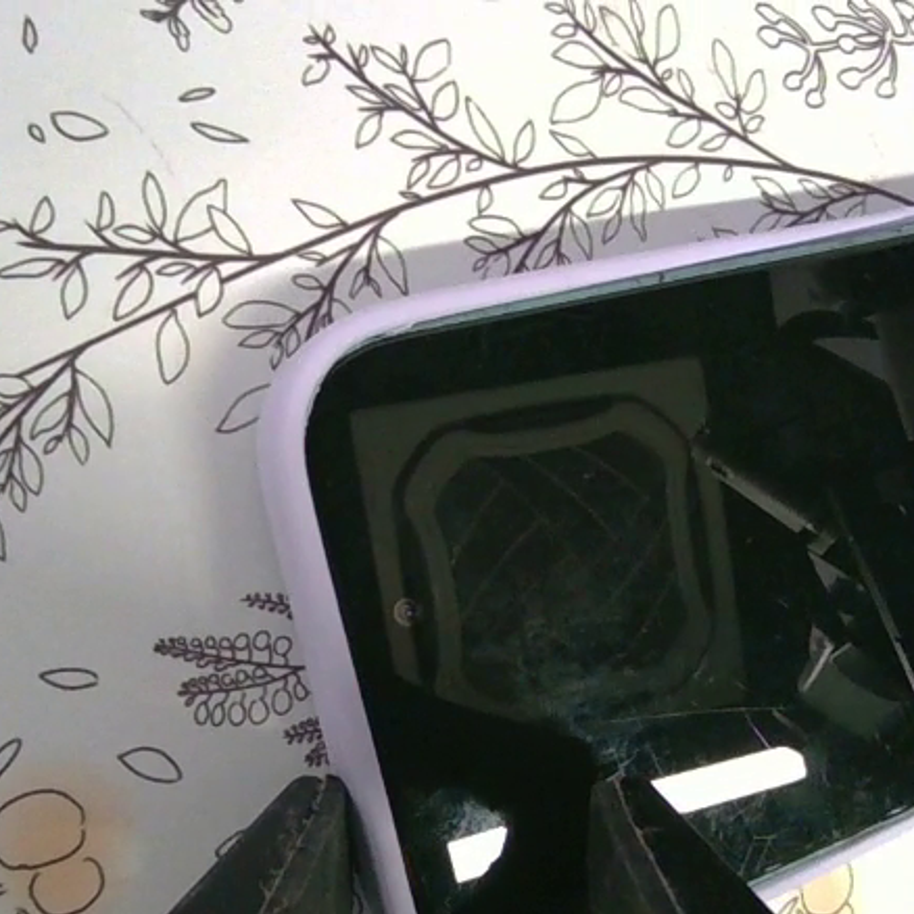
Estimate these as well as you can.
Question: Gust hitting the phone on its centre-facing side: would it move right or left in the photo?
Answer: Right

Question: Which side of centre would the lilac case at <627, 272> appear on in a copy of this photo wrongly mirrored left-to-right twice, left or right?
Answer: Right

Question: To shove the lilac case at <627, 272> toward the middle of the image, which side of it do you press on, left or right?
Answer: Right

